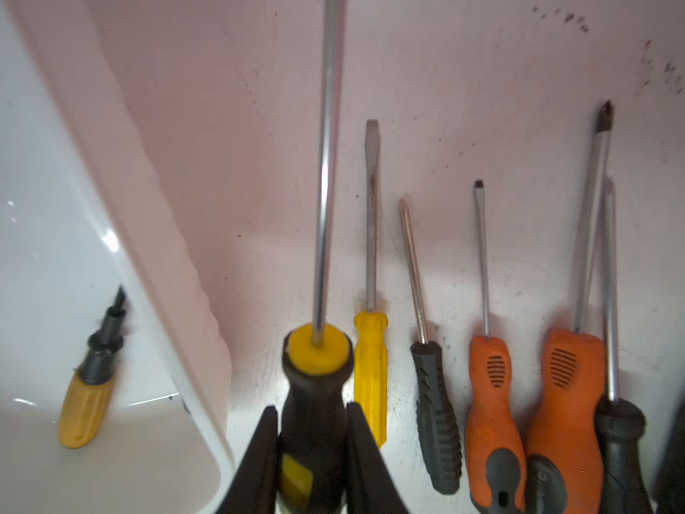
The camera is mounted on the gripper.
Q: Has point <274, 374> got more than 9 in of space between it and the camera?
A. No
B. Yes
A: A
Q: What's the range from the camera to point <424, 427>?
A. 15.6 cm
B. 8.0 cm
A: A
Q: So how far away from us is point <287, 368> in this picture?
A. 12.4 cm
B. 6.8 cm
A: B
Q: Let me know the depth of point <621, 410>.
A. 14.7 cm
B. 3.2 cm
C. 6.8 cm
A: A
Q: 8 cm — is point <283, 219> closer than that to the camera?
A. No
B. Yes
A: A
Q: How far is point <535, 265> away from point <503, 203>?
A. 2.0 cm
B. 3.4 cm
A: B
